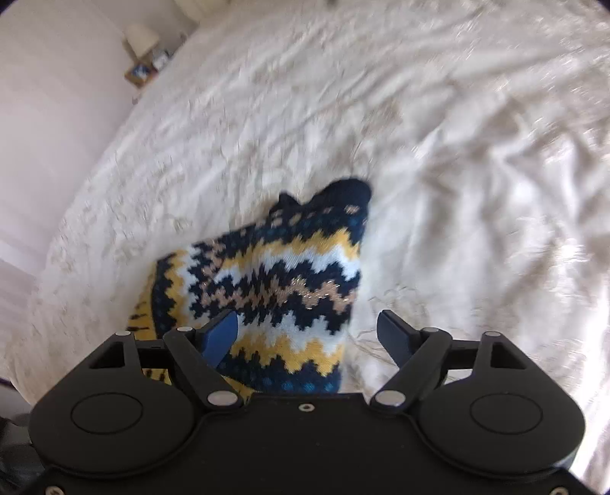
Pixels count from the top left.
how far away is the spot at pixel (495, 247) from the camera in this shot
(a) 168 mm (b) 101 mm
a
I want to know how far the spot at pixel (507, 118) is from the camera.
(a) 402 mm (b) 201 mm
b
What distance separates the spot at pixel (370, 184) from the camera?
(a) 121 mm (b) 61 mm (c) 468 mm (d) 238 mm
d
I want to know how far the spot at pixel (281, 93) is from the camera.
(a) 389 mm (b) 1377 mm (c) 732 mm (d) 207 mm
a
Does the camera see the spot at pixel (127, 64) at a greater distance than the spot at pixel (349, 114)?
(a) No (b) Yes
b
